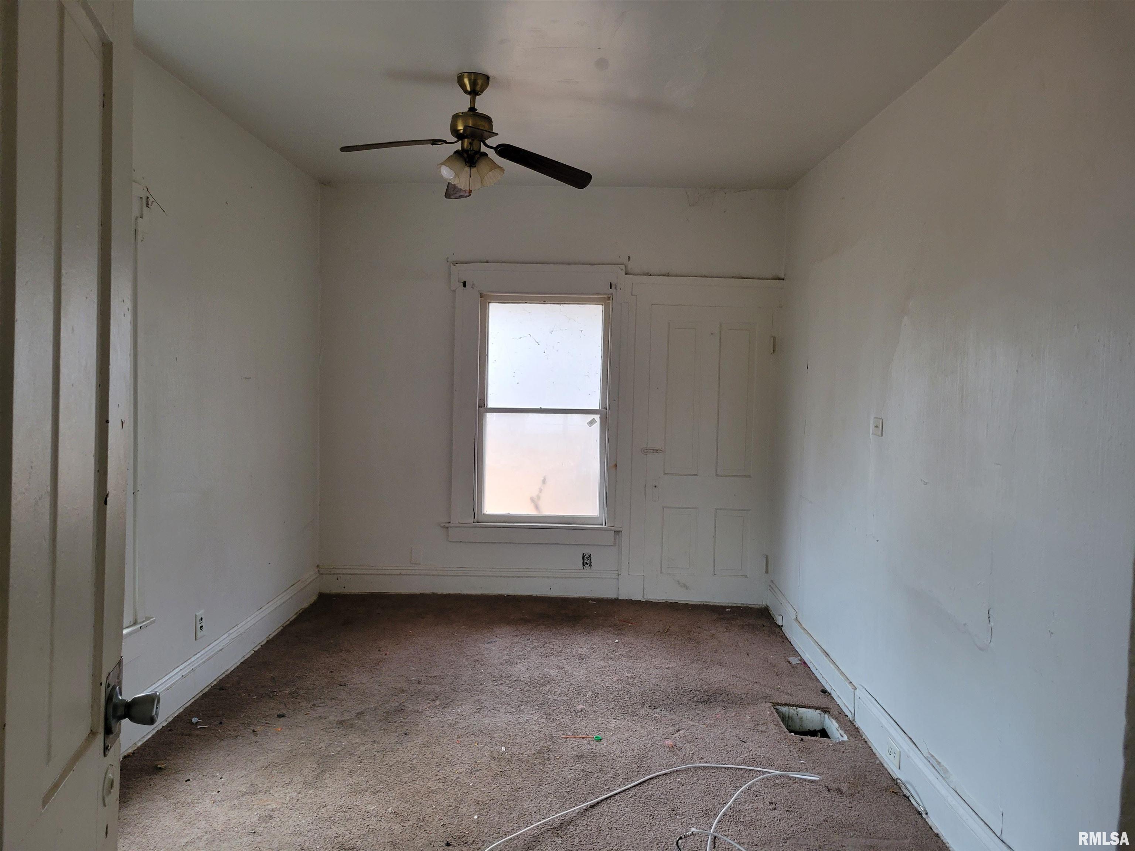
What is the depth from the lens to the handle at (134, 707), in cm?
132.1
